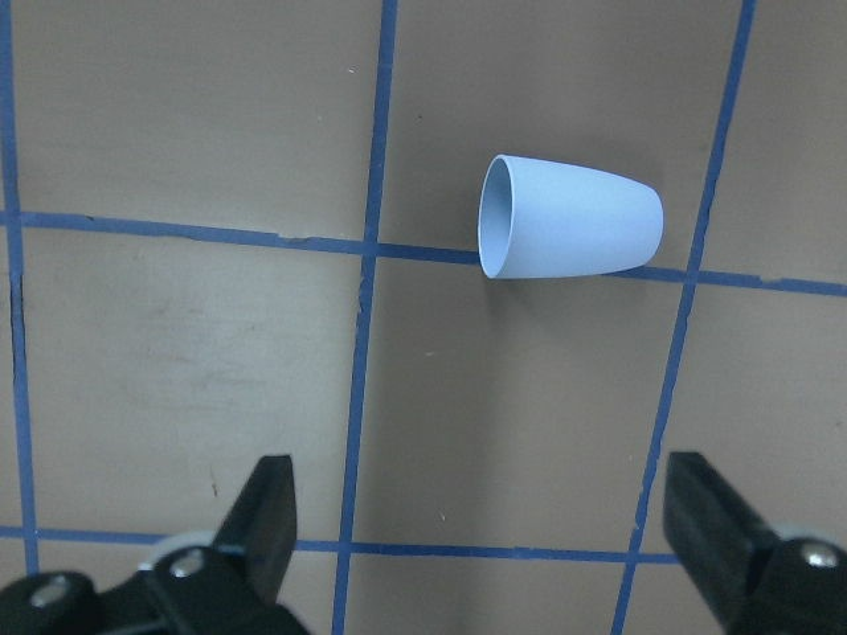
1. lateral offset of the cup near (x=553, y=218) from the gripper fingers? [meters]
Right 0.054 meters.
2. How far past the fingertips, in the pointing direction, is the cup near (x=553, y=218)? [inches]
8.8 inches.
